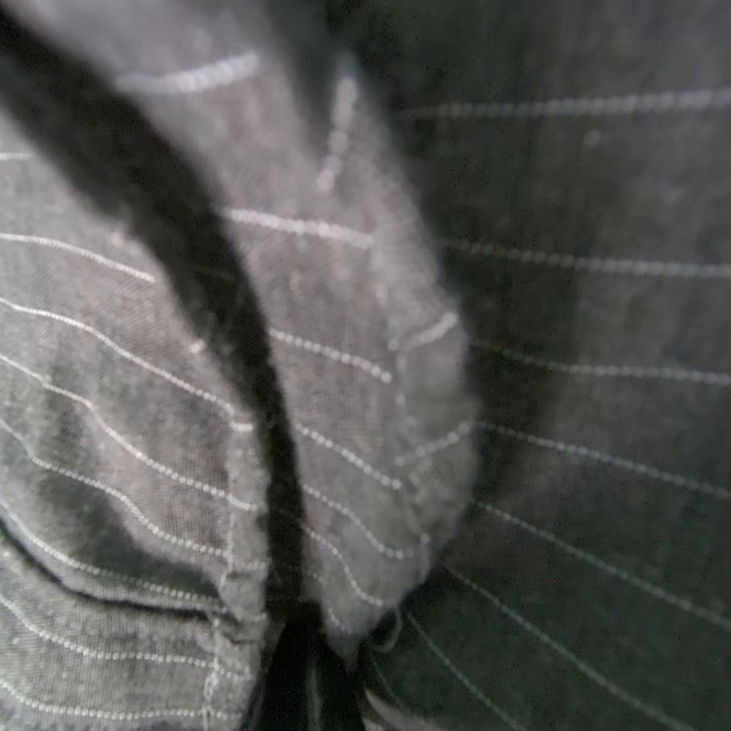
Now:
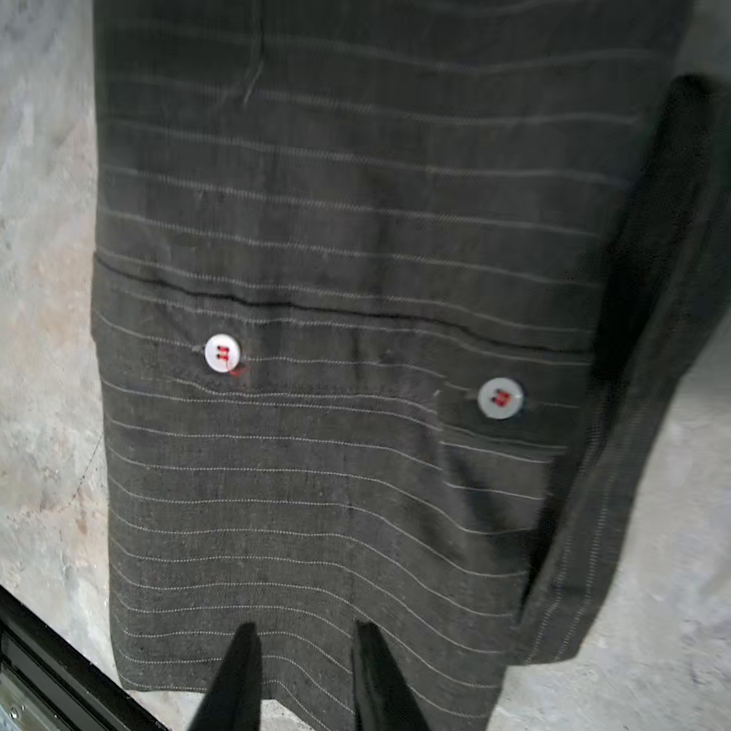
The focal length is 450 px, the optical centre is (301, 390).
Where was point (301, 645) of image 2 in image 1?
out of view
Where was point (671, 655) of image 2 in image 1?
out of view
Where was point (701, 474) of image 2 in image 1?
out of view
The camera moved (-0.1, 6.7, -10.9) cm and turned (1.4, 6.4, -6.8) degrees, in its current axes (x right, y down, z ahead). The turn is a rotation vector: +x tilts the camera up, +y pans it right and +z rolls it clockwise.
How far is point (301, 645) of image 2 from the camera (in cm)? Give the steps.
Same point in image 1: out of view, so can't triangulate
Estimated depth ≈ 19.3 cm
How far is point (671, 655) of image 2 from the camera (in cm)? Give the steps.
Same point in image 1: out of view, so can't triangulate
Estimated depth ≈ 15.4 cm
